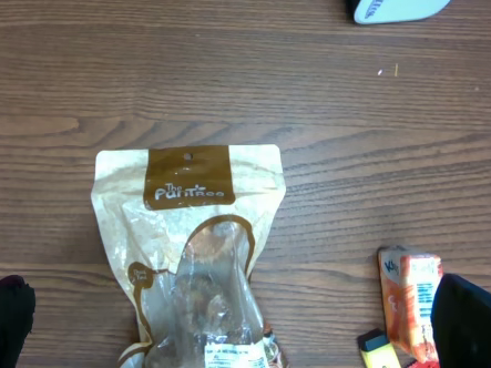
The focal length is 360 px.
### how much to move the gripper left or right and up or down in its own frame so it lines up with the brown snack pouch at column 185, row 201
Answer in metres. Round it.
0.03 m to the left and 0.07 m down

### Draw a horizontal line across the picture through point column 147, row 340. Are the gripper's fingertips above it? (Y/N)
Y

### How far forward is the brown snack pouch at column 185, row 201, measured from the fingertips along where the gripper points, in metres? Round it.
0.16 m

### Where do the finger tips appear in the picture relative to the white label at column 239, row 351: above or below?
above

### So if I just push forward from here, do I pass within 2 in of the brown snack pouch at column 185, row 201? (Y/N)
N

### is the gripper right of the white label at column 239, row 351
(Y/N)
N

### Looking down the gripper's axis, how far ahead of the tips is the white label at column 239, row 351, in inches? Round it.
4 in

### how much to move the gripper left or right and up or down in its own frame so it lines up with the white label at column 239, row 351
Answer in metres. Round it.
0.01 m to the right and 0.16 m down

